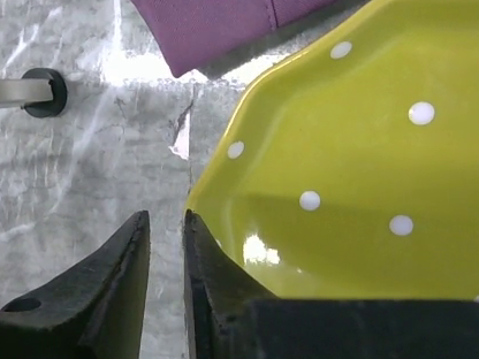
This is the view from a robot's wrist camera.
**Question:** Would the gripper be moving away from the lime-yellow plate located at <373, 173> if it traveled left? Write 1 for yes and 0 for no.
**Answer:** 1

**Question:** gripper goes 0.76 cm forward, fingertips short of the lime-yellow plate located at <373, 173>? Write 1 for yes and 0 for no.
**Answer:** 1

